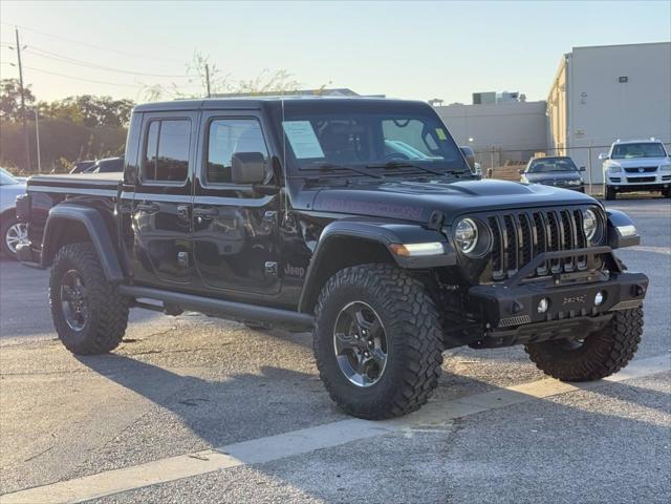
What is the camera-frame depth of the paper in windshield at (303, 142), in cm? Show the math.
Edge pixels: (282, 122), (324, 157)
Actual size parallel to the image plane ≈ 37.8 cm
Apparent size = √((324 − 282)² + (157 − 122)²) = 55 px
Focal length ≈ 880 px
Distance = focal length × actual size ÷ apparent size = 880 × 37.8 ÷ 55 = 604.8 cm
